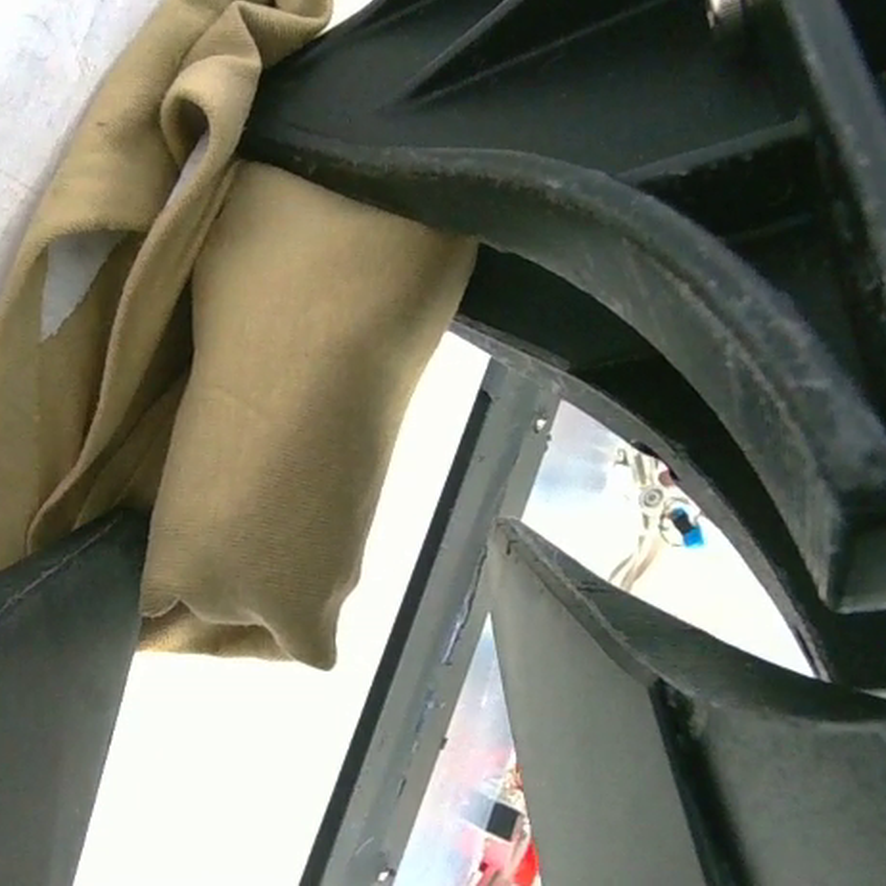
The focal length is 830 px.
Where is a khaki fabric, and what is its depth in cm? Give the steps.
Position in the image: (206, 401)
Endpoints: (26, 235), (420, 372)
Apparent size = √((420 − 26)² + (372 − 235)²) = 417 px
Actual size ≈ 5.6 cm
Distance from the camera = focal length × actual size ÷ apparent size = 830 × 5.6 ÷ 417 = 11.1 cm
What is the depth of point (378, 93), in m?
0.112
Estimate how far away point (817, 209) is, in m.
0.070
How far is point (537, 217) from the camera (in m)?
0.083
